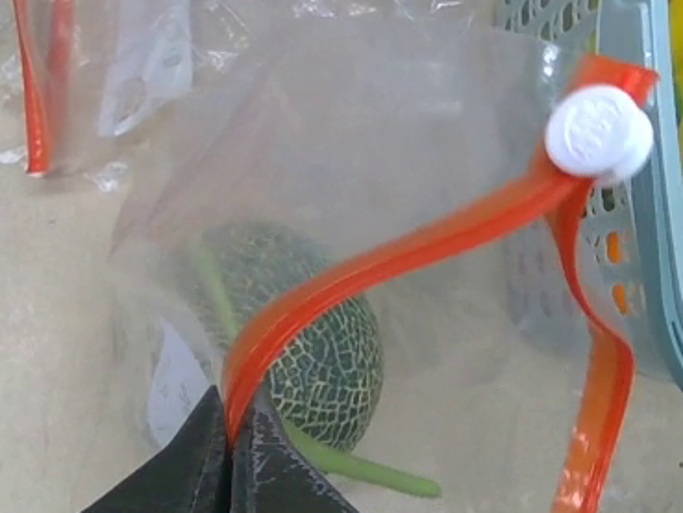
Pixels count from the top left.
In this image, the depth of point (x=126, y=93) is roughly fifteen inches.
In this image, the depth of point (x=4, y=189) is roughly fourteen inches.
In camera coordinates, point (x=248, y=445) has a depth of four inches.
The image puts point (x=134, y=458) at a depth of fifteen inches.
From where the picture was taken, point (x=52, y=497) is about fourteen inches away.
